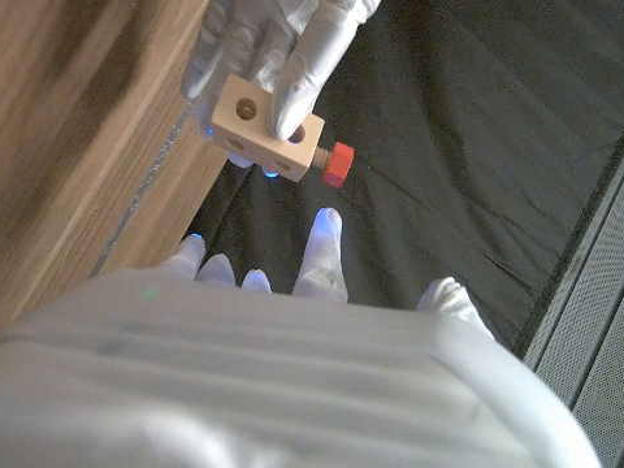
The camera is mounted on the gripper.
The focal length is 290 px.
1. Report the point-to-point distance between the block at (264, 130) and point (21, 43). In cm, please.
14.4 cm.
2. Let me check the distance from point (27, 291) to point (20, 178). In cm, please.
11.9 cm.
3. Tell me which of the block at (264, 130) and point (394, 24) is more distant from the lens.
Point (394, 24).
